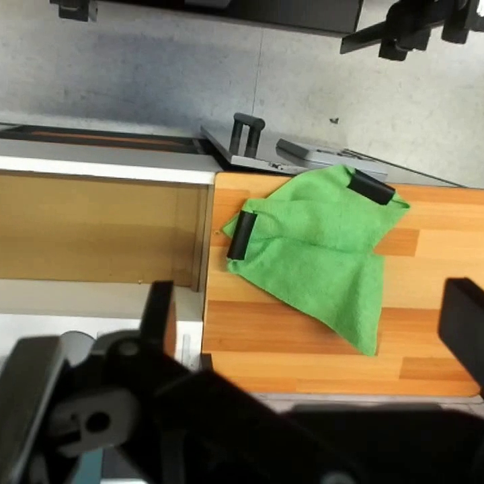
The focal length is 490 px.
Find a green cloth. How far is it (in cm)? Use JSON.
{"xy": [315, 248], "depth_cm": 50.1}
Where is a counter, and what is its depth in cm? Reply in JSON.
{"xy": [476, 235], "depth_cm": 53.7}
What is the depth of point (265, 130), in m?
1.07
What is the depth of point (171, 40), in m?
0.99
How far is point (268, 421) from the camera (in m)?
0.09
